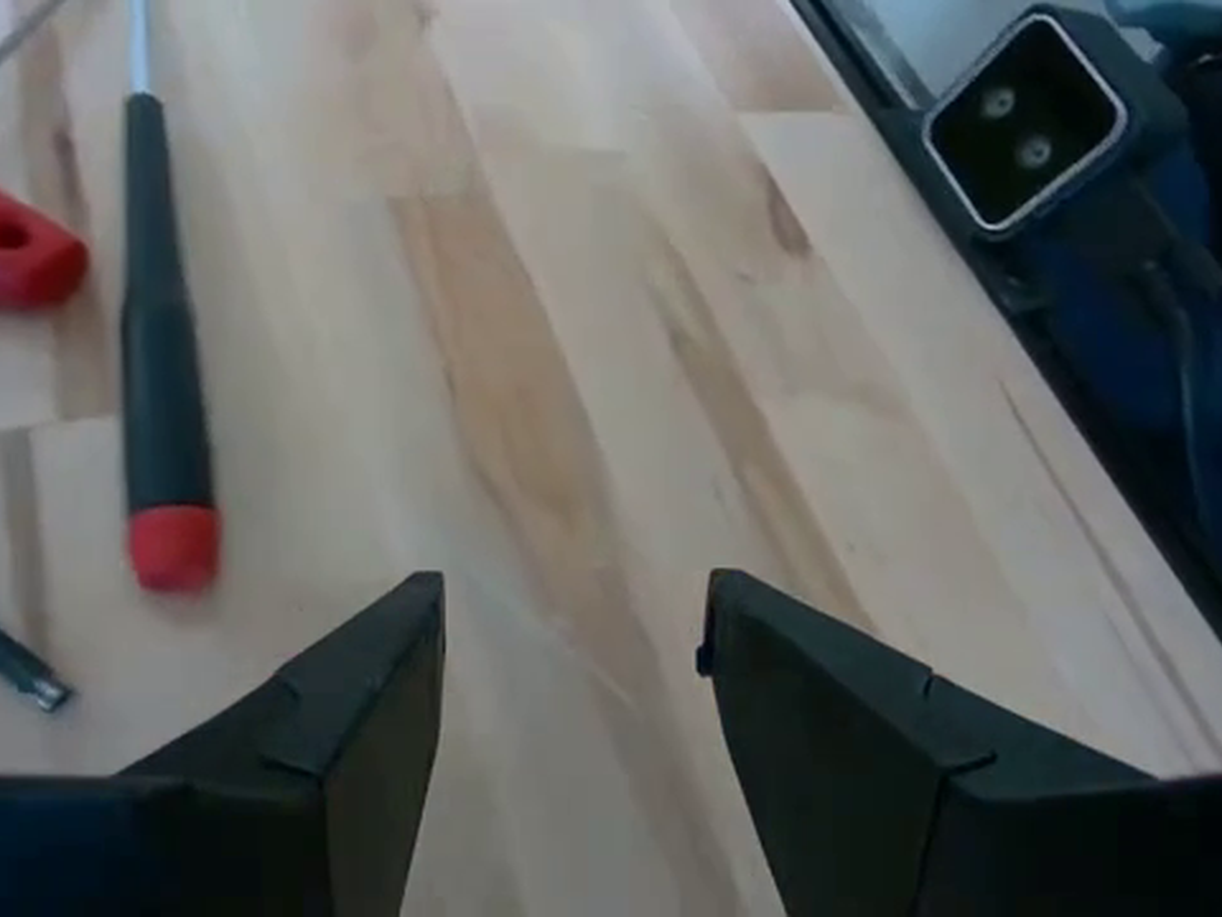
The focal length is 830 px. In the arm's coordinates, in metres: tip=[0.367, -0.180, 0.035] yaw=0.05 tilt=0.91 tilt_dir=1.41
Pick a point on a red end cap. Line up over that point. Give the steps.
Red end cap: pixel (169, 531)
Where the gripper would land: (509, 693)
Gap right in the picture ≈ -0.058 m
Gap up in the picture ≈ 0.017 m
Picture right, in the arm's axes = (cos(yaw), sin(yaw)) = (cos(0.05), sin(0.05)) = (0.999, 0.050)
Picture up, in the arm's axes = (-sin(yaw), cos(yaw)) = (-0.050, 0.999)
Move = gap right × picture right + gap up × picture up = -0.058 × (0.999, 0.050) + 0.017 × (-0.050, 0.999) = (-0.059, 0.014) m
Goal = tip + move = (0.367, -0.180) + (-0.059, 0.014) = (0.308, -0.166) m
Length of the move = √((-0.059)² + 0.014²) = 0.061 m
Lined up before moving (within 0.02 m)? 0.061 ≥ 0.02, so no
